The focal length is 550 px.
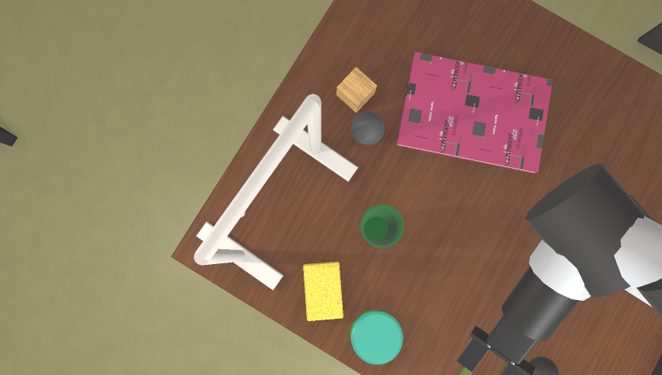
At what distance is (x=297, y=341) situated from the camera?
1718mm

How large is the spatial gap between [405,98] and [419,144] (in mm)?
89

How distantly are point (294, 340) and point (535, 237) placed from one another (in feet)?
3.211

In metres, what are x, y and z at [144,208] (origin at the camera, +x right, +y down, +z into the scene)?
(-0.599, 0.066, 1.759)

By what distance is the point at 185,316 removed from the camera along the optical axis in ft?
5.647

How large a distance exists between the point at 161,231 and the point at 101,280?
0.240 m

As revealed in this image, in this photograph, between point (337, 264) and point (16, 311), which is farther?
point (16, 311)

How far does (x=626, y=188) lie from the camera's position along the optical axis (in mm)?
966

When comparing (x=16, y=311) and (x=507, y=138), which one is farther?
(x=16, y=311)

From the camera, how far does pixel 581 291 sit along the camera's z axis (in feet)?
1.955

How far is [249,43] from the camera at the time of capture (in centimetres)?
183.1

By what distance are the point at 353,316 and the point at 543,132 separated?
1.514ft

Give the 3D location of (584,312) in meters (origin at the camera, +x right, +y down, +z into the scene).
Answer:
(0.433, 0.214, 0.939)

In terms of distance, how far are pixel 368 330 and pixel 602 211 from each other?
45.4cm

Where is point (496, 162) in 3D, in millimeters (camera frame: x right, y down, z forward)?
(287, -44, 954)

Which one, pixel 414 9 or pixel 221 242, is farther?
pixel 414 9

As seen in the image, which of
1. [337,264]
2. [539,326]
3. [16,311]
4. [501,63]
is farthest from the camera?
[16,311]

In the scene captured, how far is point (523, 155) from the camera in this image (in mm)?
956

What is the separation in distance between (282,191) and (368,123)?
0.190 metres

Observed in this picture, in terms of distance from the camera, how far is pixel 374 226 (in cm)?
94.6

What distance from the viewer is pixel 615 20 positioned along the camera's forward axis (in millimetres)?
1863

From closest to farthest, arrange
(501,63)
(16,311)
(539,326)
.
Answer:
(539,326) → (501,63) → (16,311)

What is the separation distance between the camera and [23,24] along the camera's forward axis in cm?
182.5
